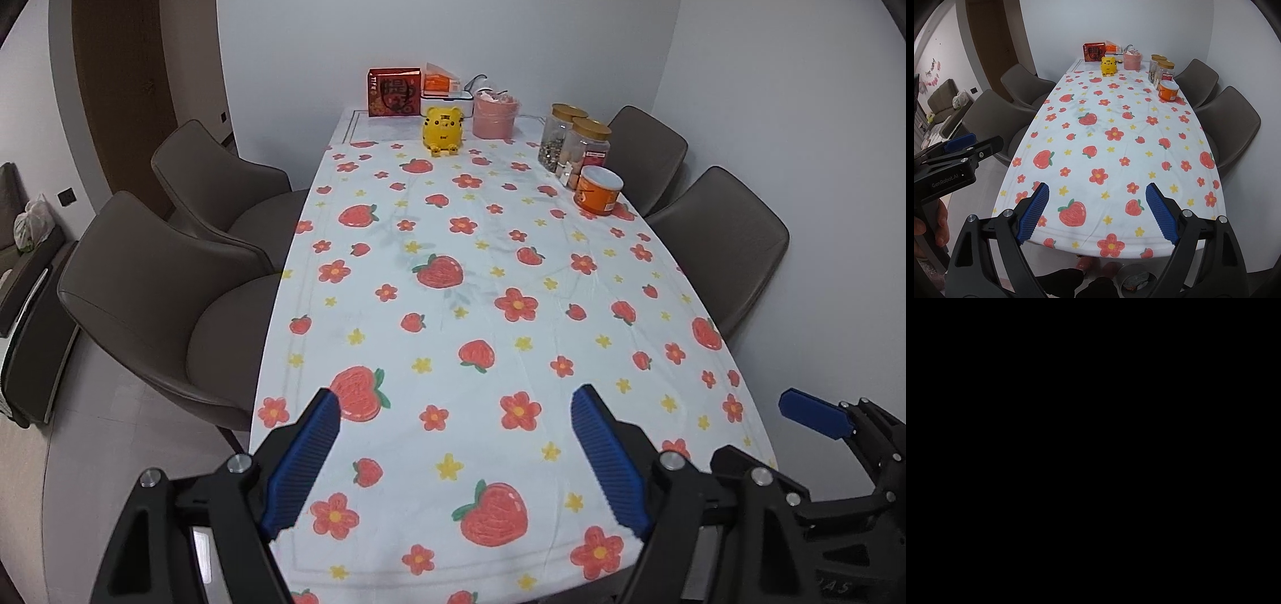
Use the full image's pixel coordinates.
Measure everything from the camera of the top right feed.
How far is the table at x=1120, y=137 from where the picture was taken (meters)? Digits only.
0.507

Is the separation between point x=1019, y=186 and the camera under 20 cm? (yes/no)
No

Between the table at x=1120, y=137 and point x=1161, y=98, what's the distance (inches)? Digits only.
14.1

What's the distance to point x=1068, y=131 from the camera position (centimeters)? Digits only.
54.4

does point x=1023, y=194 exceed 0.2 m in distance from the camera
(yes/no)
Yes

